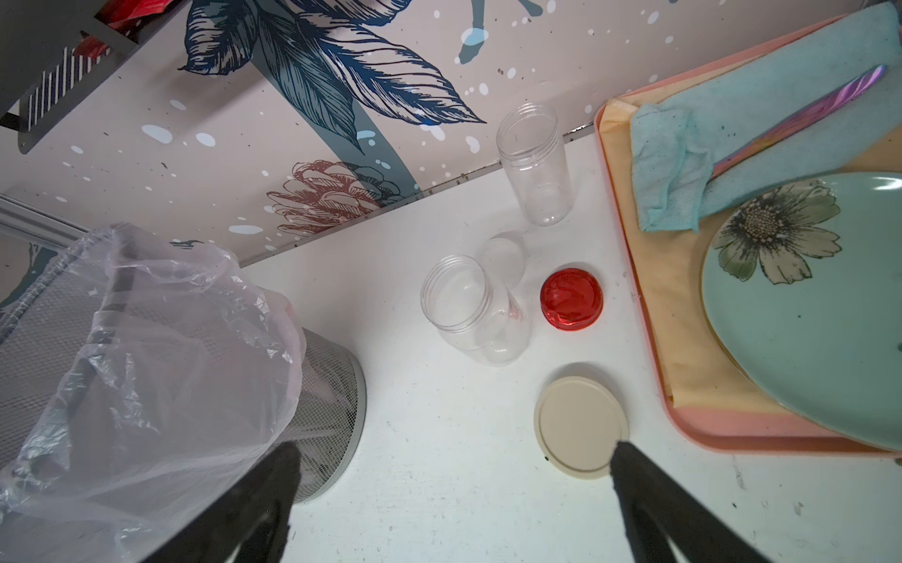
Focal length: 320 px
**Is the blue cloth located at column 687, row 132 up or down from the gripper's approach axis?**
It's up.

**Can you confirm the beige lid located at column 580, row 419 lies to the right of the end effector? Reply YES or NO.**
YES

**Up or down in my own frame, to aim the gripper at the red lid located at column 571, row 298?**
In the gripper's frame, the vertical direction toward the red lid located at column 571, row 298 is down.

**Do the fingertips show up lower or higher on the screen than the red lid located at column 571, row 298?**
In the image, the fingertips appear lower than the red lid located at column 571, row 298.

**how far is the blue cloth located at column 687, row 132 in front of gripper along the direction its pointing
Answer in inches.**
Something like 11.9 inches.

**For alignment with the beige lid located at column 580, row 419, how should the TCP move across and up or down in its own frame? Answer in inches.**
It's 4.5 inches right and 5.8 inches down in the gripper's frame.

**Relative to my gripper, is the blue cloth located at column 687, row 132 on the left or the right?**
Right.

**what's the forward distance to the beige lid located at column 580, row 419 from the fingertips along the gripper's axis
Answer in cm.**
About 14.1 centimeters along the axis.

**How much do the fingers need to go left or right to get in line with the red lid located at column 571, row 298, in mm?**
Approximately 123 millimeters right.

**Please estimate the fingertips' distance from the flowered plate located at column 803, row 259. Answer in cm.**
Looks like 34.3 centimeters.

